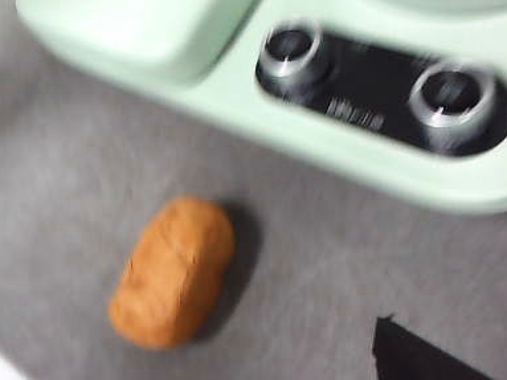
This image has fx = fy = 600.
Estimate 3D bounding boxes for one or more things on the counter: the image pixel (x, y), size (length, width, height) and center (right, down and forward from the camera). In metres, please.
- orange potato-shaped toy: [171, 281]; [0.088, 0.043, 0.048]; [-0.042, 0.051, 0.346] m

